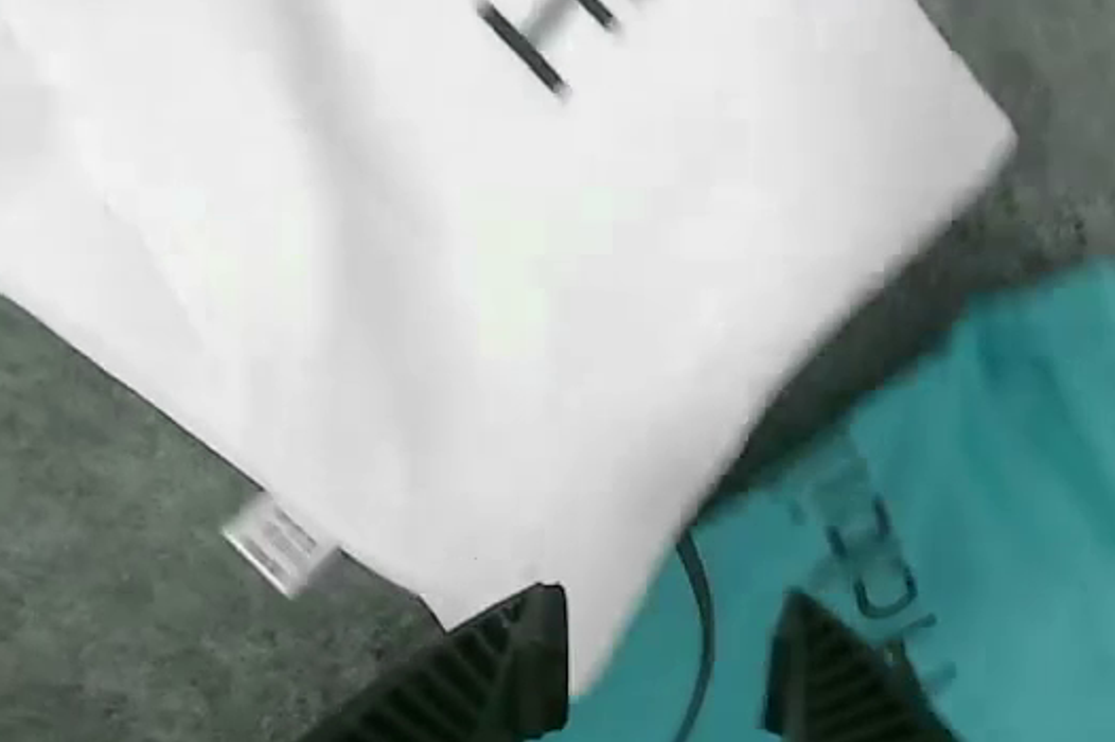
object width the small sewn tag - 12 mm
the small sewn tag end-to-end length - 17 mm
